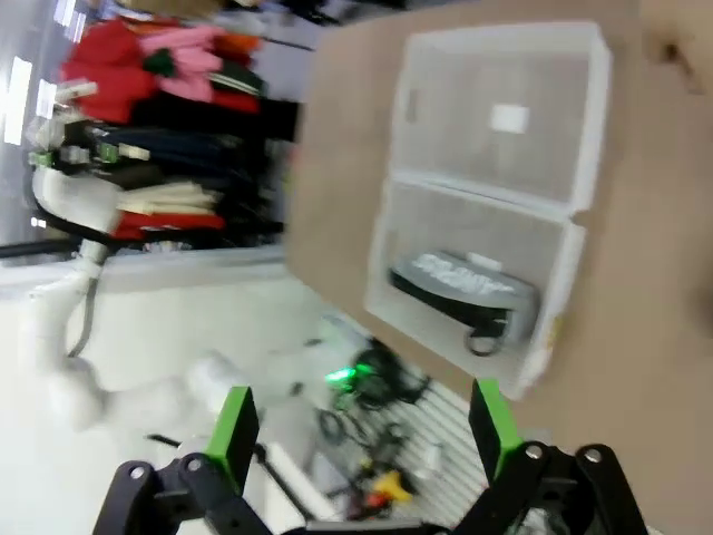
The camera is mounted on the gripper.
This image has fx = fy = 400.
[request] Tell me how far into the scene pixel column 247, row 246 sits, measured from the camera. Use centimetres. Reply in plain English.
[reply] The distance from the camera to pixel column 247, row 246 is 258.0 centimetres.
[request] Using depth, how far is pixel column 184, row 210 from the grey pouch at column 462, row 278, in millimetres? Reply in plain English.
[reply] In the real scene, pixel column 184, row 210 and the grey pouch at column 462, row 278 are separated by 1567 millimetres, point to point.
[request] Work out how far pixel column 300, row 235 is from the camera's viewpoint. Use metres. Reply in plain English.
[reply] Along the camera's viewing axis, pixel column 300, row 235 is 0.939 metres out.
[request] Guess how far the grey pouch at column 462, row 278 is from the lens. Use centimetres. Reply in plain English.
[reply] The grey pouch at column 462, row 278 lies at roughly 52.5 centimetres from the camera.
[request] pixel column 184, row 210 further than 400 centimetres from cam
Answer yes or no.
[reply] no
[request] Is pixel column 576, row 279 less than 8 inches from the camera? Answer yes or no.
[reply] no
